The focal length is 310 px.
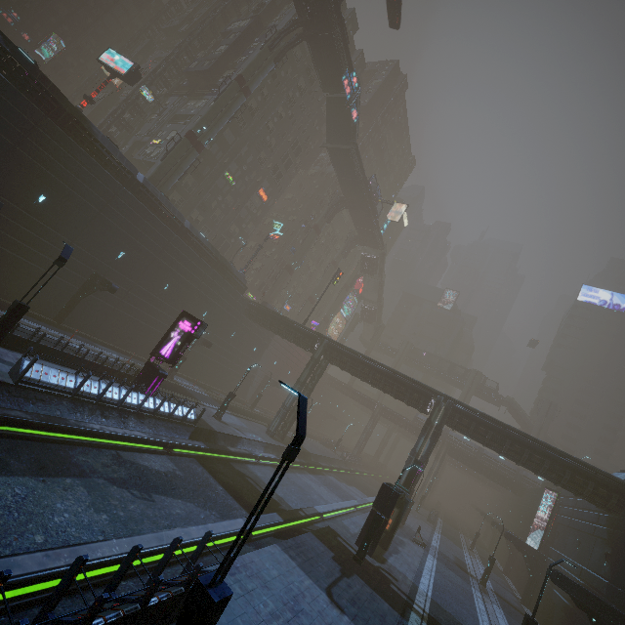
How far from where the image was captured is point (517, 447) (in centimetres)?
2477

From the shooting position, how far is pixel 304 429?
5574mm

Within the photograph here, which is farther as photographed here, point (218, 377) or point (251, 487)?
point (218, 377)

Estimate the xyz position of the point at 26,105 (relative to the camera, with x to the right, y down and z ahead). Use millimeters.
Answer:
(-18238, -13188, 19953)

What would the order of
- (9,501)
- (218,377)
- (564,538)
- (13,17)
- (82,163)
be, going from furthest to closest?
1. (13,17)
2. (218,377)
3. (564,538)
4. (82,163)
5. (9,501)

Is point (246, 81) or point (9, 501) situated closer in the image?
point (9, 501)

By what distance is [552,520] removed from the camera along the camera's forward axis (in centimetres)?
3350

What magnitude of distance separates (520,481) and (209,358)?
51.9 metres

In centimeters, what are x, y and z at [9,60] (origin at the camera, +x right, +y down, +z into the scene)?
(-1848, -1539, 1905)

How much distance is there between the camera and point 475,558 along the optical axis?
127 ft

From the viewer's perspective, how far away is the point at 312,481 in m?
30.8

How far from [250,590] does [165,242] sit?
93.5ft

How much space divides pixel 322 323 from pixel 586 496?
50540mm

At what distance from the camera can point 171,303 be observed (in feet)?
109

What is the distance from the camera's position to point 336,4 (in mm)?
33688

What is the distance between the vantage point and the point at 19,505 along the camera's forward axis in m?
8.79

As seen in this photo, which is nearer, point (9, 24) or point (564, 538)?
point (564, 538)

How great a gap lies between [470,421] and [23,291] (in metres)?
37.1

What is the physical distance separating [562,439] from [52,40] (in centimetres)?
13295

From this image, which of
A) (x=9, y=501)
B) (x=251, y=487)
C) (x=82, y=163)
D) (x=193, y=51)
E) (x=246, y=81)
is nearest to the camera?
(x=9, y=501)

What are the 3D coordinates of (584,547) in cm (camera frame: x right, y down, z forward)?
(2169, 1873, 2492)

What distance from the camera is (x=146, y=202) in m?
28.2

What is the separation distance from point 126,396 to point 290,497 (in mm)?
13794
